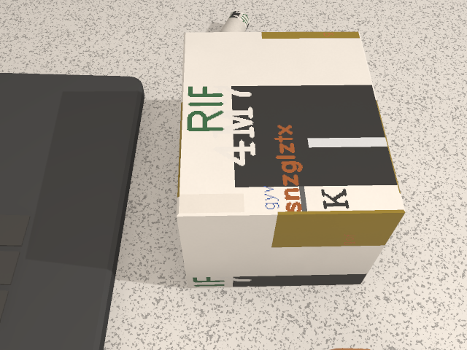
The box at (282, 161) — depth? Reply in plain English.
0.187 meters, roughly.
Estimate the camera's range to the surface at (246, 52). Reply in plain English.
Depth: 0.221 meters.
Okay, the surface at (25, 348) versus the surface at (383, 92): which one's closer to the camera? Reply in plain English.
The surface at (25, 348).
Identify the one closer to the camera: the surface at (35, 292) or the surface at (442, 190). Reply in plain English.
The surface at (35, 292), by the look of it.
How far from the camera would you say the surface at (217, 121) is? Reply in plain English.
The surface at (217, 121) sits about 0.198 meters away.
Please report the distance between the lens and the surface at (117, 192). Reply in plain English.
The surface at (117, 192) sits about 0.248 meters away.
